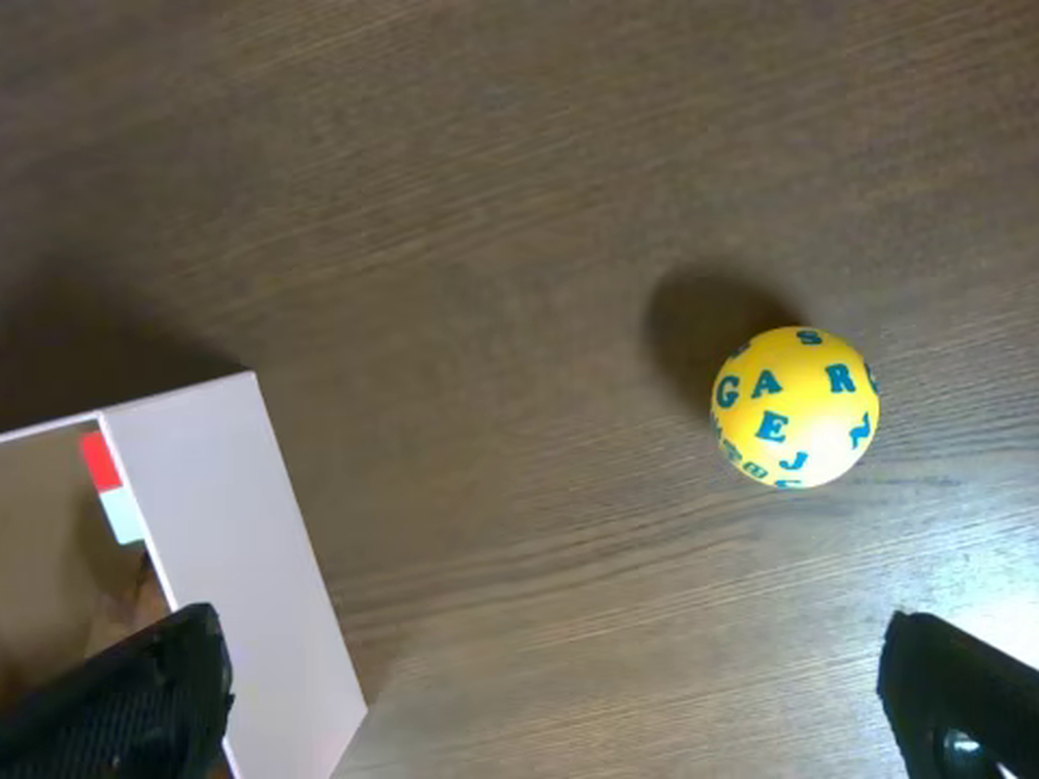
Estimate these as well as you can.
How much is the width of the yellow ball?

Best guess: 6.1 centimeters.

